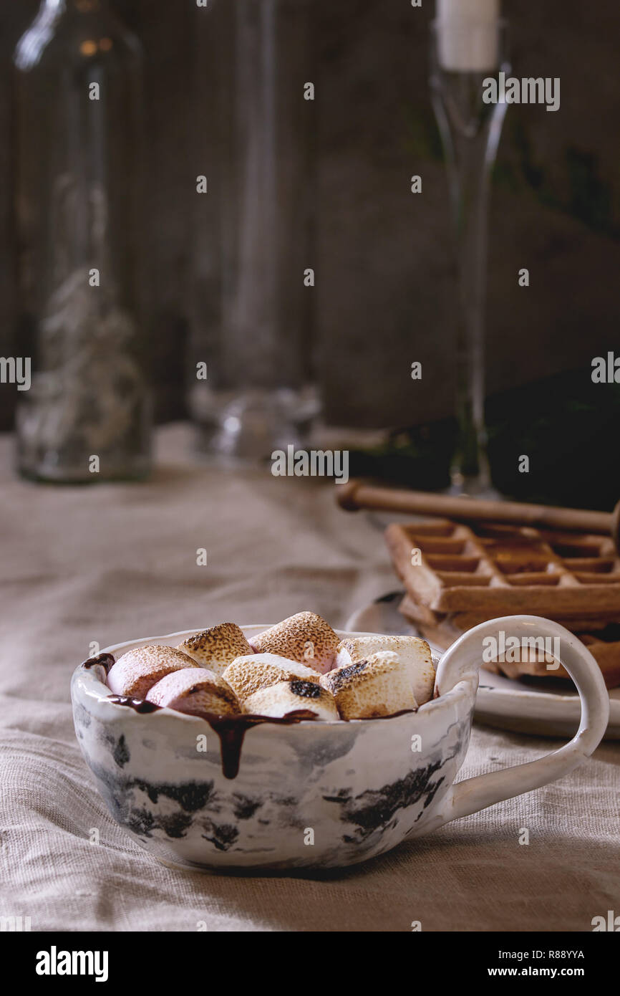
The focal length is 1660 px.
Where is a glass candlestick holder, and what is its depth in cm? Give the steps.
Location: (470, 215)
Endpoints: (466, 24), (470, 494)
Size in the image = sqrt((470 - 466)^2 + (494 - 24)^2) = 470 px
True size ≈ 26.5 cm
Depth = focal length * true size / size in the image = 1660 * 26.5 / 470 = 93.6 cm
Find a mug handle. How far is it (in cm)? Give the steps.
Location: (550, 763)
Endpoints: (502, 801), (548, 620)
Size in the image = sqrt((548 - 502)^2 + (801 - 620)^2) = 187 px
True size ≈ 5.5 cm
Depth = focal length * true size / size in the image = 1660 * 5.5 / 187 = 48.8 cm
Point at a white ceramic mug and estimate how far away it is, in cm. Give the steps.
Location: (314, 767)
Endpoints: (104, 795), (605, 727)
Size in the image = sqrt((605 - 104)^2 + (795 - 727)^2) = 506 px
True size ≈ 14.0 cm
Depth = focal length * true size / size in the image = 1660 * 14.0 / 506 = 45.9 cm
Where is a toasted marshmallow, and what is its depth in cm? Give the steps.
Location: (263, 673)
Endpoints: (223, 677), (316, 671)
Size in the image = sqrt((316 - 223)^2 + (677 - 671)^2) = 93 px
True size ≈ 2.7 cm
Depth = focal length * true size / size in the image = 1660 * 2.7 / 93 = 48.2 cm
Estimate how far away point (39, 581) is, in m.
0.803
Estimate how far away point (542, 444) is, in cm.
85.3
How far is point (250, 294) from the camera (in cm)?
112.5
